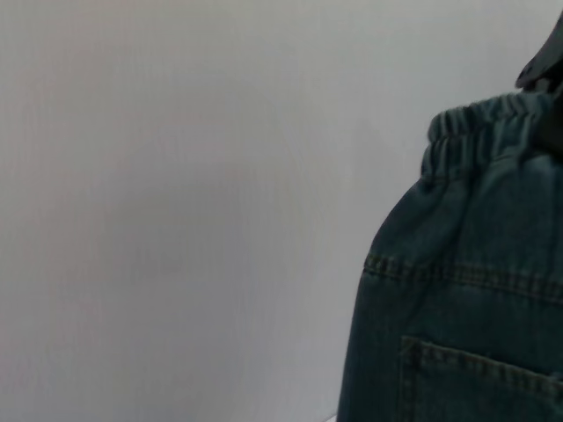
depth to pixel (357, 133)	52.0cm
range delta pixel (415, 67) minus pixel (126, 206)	22.2cm
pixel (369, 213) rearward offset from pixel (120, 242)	18.9cm
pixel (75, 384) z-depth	33.7cm
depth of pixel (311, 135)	47.8cm
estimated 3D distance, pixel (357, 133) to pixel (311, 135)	6.4cm
